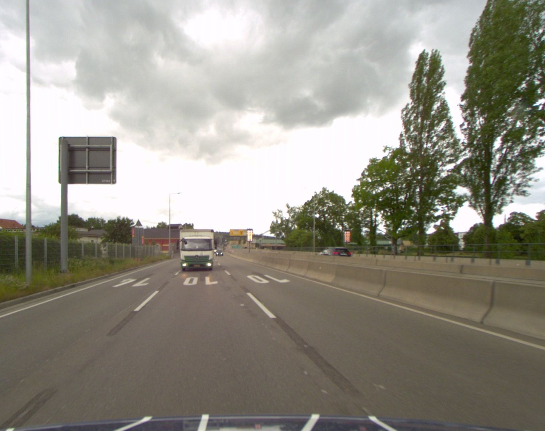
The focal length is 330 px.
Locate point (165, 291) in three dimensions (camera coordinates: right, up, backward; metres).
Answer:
(-4.19, -2.95, -11.84)

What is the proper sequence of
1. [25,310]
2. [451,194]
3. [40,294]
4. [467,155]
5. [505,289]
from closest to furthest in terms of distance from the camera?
[505,289] < [25,310] < [40,294] < [467,155] < [451,194]

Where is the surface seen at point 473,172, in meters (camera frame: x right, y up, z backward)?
(14.51, 2.93, -28.59)

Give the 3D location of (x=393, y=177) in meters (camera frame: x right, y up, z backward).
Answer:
(11.50, 3.54, -36.24)

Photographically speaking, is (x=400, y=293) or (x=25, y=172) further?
(x=25, y=172)

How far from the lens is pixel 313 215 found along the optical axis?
6243 centimetres

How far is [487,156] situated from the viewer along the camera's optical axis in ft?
92.5

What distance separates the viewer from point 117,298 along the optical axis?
33.2 feet

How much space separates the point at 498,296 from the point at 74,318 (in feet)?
29.3

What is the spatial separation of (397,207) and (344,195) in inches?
859

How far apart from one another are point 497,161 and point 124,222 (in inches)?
1955

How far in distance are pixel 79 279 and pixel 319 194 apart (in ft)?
175

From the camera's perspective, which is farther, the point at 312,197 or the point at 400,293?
the point at 312,197

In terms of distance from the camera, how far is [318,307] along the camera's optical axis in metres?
8.73

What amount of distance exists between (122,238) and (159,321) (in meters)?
51.7

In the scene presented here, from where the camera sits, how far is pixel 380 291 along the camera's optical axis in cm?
1025

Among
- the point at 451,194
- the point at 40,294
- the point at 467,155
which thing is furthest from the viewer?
the point at 451,194

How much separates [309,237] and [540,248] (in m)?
48.9

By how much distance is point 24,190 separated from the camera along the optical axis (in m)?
10.4

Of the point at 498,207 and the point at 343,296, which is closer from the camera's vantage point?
the point at 343,296

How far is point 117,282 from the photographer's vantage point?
15435 mm

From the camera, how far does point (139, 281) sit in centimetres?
1608

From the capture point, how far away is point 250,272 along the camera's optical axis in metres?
20.4
